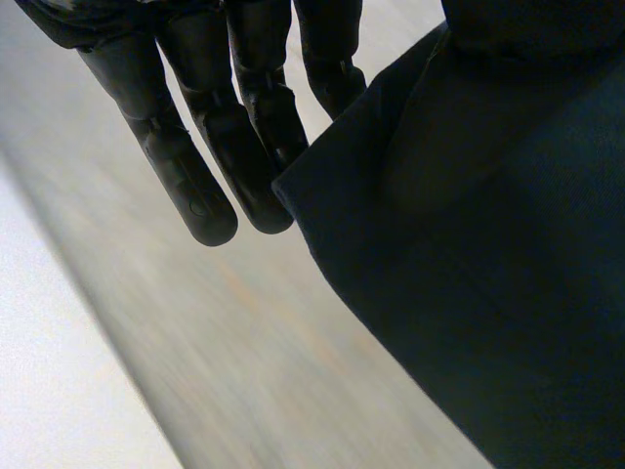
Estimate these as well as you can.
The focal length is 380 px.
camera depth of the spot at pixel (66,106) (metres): 0.758
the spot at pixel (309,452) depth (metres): 0.536
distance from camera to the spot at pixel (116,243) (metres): 0.666
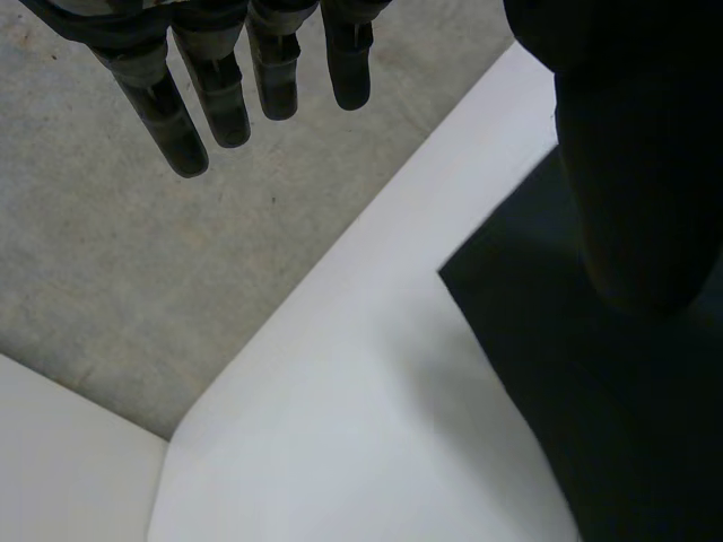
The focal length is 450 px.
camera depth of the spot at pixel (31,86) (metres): 0.478
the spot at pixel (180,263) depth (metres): 0.571
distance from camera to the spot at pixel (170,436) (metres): 0.635
